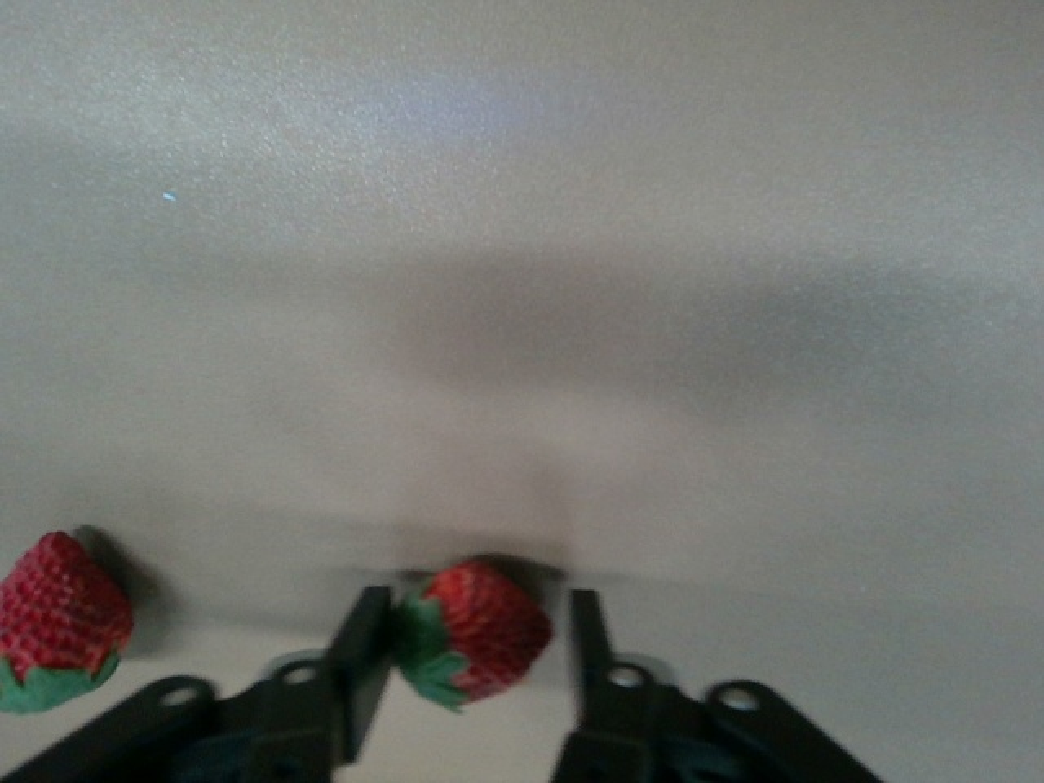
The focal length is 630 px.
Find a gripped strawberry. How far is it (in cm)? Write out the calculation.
Location: (477, 628)
Edges: (407, 678), (525, 591)
Span in the image = √((525 − 407)² + (678 − 591)²) = 147 px
True span ≈ 3.2 cm
Distance = focal length × true span ÷ span in the image = 630 × 3.2 ÷ 147 = 13.7 cm
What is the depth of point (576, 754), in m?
0.089
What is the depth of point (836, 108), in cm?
13.3
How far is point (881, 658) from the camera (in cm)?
16.8
